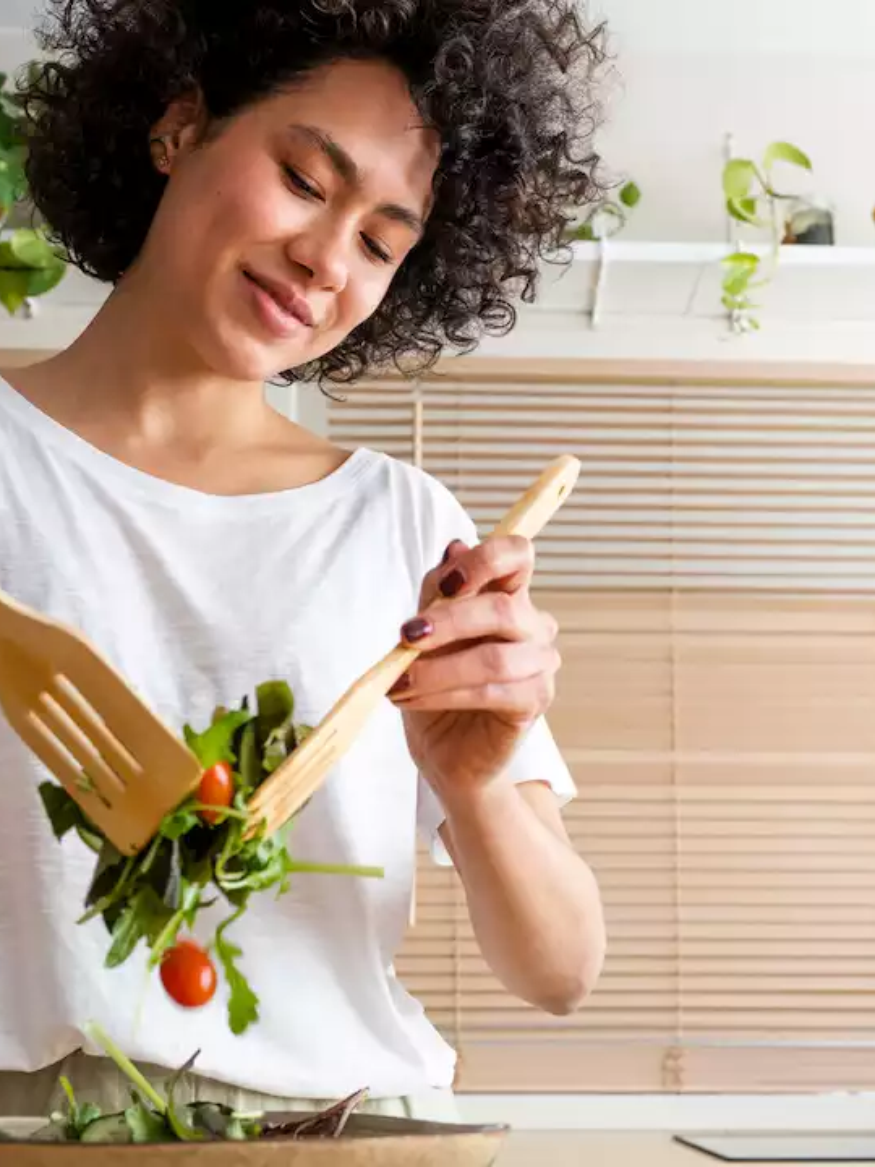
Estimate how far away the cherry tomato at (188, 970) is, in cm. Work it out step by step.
Edges: (189, 939), (189, 1010)
Physical size ~ 2.5 cm
Apparent size = 1010 - 939 = 71 px
Focal length ~ 1870 px
Distance = focal length * physical size / apparent size = 1870 * 2.5 / 71 = 65.8 cm
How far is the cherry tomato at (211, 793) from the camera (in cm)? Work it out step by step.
Edges: (226, 763), (205, 822)
Physical size ~ 2.1 cm
Apparent size = sqrt((226 - 205)**2 + (822 - 763)**2) = 63 px
Distance = focal length * physical size / apparent size = 1870 * 2.1 / 63 = 62.3 cm
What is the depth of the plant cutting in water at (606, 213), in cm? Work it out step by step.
Edges: (634, 181), (578, 240)
Physical size ~ 10.8 cm
Apparent size = sqrt((634 - 578)**2 + (240 - 181)**2) = 81 px
Distance = focal length * physical size / apparent size = 1870 * 10.8 / 81 = 249.3 cm
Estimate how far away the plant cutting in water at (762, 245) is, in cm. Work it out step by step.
Edges: (786, 141), (732, 331)
Physical size ~ 25.6 cm
Apparent size = sqrt((786 - 732)**2 + (331 - 141)**2) = 198 px
Distance = focal length * physical size / apparent size = 1870 * 25.6 / 198 = 241.8 cm
